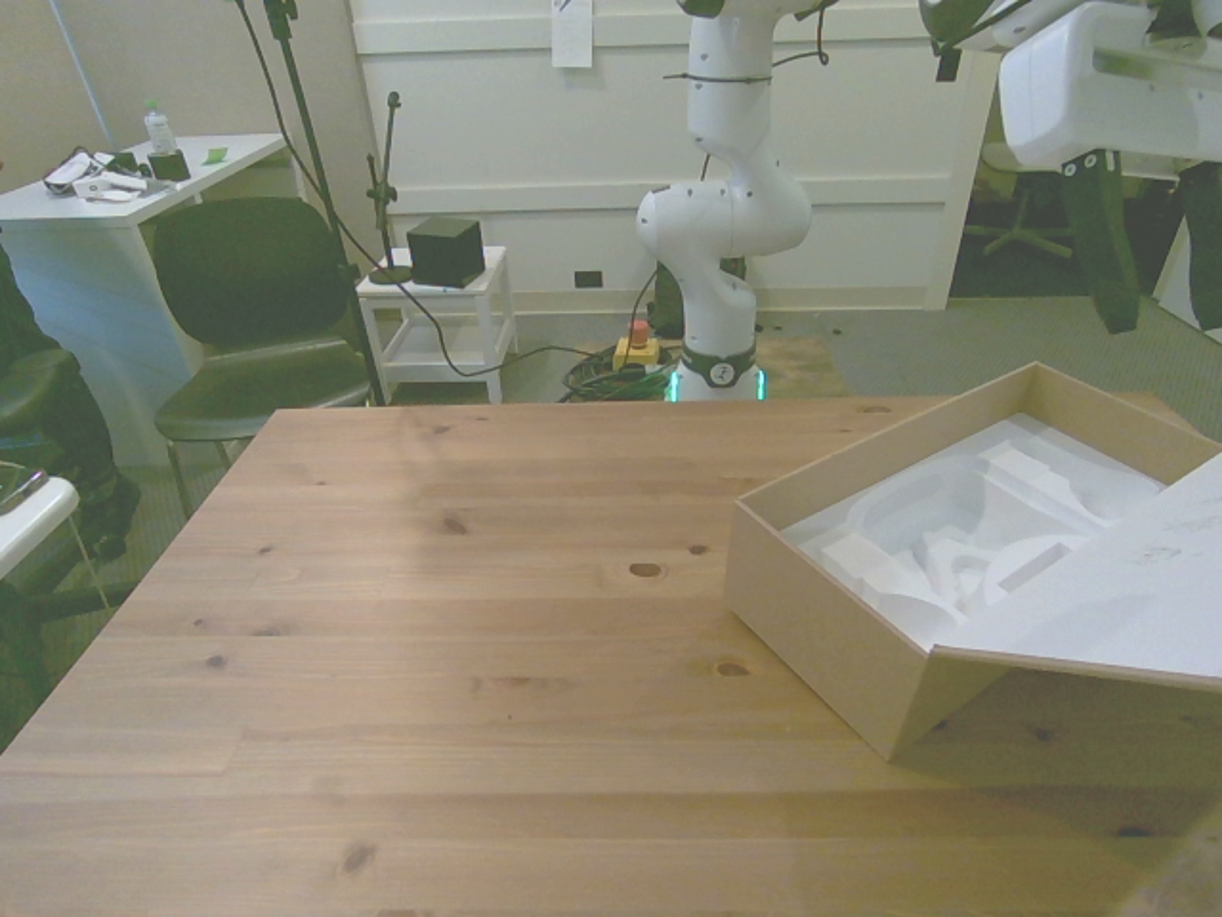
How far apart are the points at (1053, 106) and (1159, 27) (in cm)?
9.6
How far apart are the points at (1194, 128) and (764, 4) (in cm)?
53.7
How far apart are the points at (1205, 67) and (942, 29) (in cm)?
16.7
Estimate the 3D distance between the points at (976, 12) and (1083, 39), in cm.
14.1
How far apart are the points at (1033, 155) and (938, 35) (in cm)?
19.0
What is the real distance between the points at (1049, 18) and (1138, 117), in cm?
7.5
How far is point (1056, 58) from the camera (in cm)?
40.2
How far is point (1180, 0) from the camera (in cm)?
41.5
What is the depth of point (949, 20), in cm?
52.9
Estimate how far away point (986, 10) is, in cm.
50.9
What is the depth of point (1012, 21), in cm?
43.5
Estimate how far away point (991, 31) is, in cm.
52.3
